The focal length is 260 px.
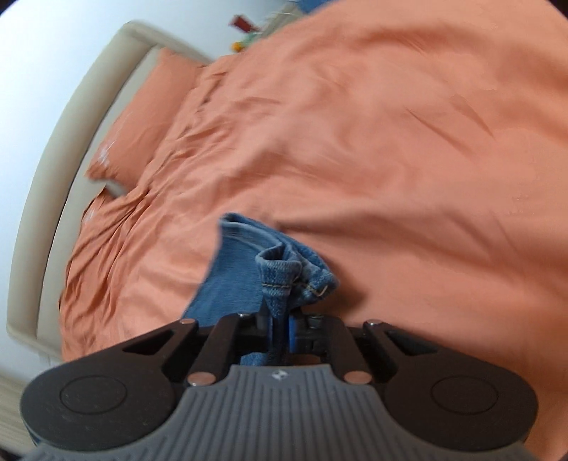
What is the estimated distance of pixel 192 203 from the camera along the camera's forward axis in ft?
1.26

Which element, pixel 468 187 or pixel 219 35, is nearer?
pixel 468 187

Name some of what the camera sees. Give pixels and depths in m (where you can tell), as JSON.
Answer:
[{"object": "beige headboard", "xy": [53, 160]}, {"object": "pillow", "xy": [153, 106], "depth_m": 0.848}, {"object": "cover", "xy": [391, 142], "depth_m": 0.155}]

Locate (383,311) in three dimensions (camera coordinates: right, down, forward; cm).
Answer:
(5.2, 3.8, 12.7)

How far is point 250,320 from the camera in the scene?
0.10 meters

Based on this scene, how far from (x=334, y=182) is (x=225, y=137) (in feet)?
0.91

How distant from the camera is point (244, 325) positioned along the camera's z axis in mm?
96

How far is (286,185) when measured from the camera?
0.23 metres

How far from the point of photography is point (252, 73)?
0.43 metres

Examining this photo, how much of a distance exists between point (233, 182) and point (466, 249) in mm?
245

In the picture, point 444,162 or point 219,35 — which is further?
point 219,35

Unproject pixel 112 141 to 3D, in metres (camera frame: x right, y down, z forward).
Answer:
(-0.687, -0.394, 0.855)

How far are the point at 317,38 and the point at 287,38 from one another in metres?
0.18

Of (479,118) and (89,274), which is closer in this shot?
(479,118)

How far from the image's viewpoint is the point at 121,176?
0.89 metres

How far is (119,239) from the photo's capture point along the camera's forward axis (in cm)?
77.1

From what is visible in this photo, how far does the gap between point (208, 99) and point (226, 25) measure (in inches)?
31.63

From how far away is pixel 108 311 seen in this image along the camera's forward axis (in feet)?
2.10
